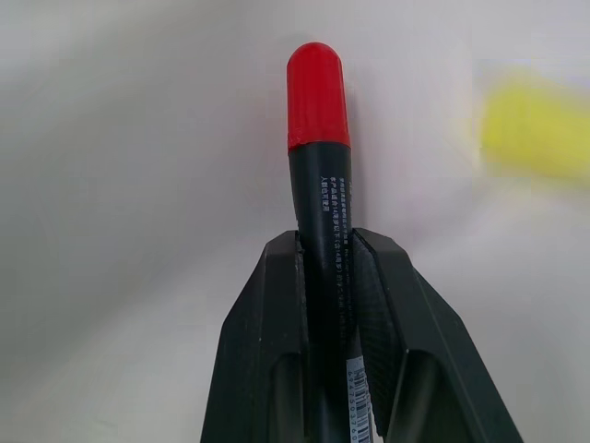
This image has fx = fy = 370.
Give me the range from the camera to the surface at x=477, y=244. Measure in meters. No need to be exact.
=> about 0.12 meters
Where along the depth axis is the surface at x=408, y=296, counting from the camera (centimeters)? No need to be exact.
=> about 7 centimeters
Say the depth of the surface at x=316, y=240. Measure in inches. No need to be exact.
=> about 3 inches
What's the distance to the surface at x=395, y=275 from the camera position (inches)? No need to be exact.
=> about 3 inches
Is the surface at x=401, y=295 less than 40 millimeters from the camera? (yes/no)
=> no
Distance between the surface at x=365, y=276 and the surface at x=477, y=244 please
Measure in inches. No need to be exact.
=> about 2 inches
